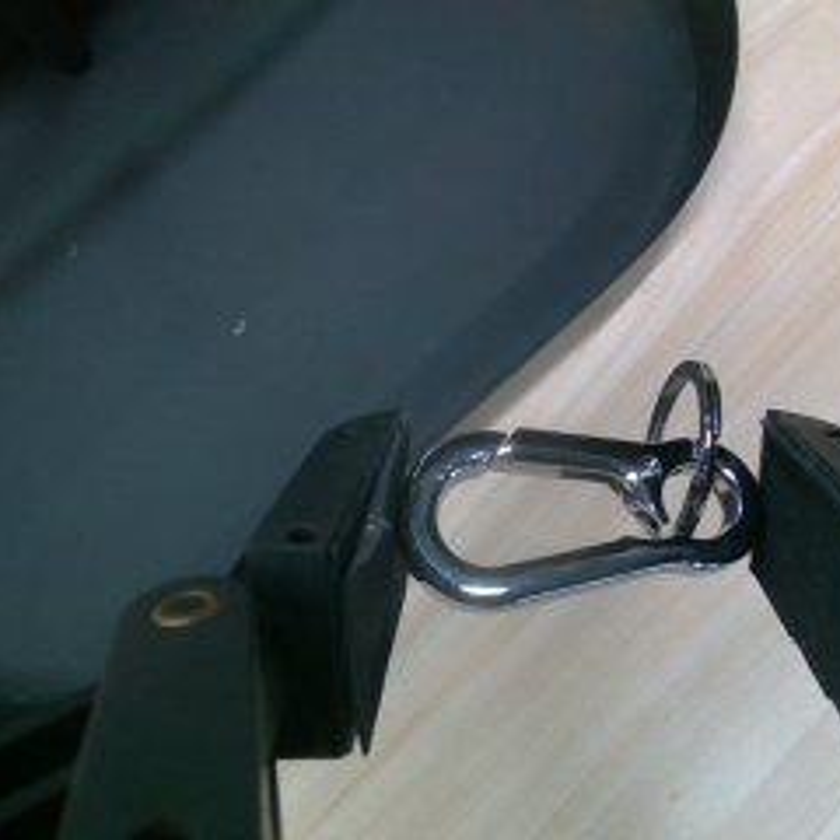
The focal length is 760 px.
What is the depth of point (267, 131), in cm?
21.0
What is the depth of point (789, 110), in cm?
22.5
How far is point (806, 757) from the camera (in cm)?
22.1
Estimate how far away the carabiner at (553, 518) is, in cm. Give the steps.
Actual size ≈ 4.5 cm
Edges: (400, 518), (757, 518)
Size in the image = 757 - 400 = 357 px
Depth = focal length * actual size / size in the image = 760 * 4.5 / 357 = 9.6 cm
